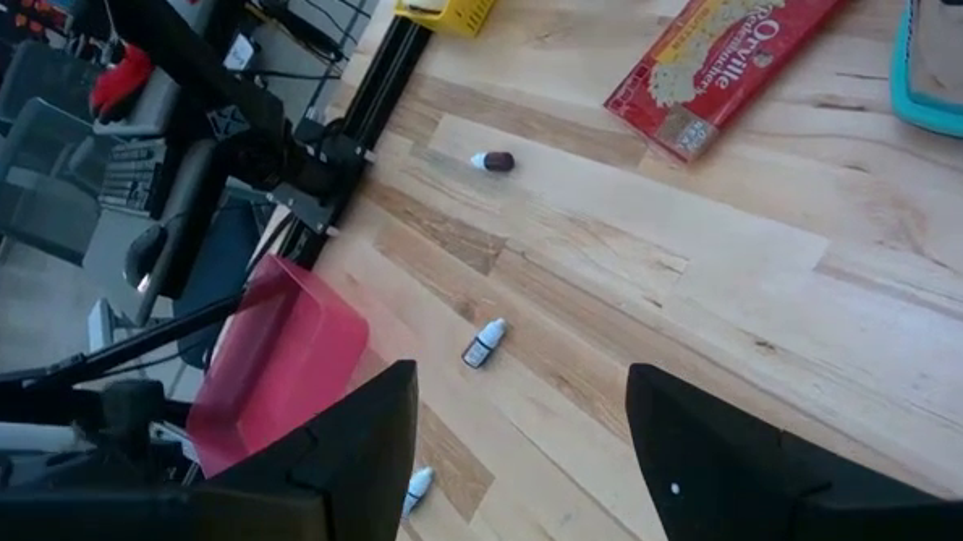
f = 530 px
<question>Would pulling the red food packet seen at (727,42) toward the bottle seen at (486,340) mean dragging it to the right in the image?
(A) no
(B) yes</question>
<answer>(A) no</answer>
<question>Taking x to grow rightward, would the offset dx = x_centre - x_object for the red food packet seen at (727,42) be positive or negative?
(A) negative
(B) positive</question>
<answer>(A) negative</answer>
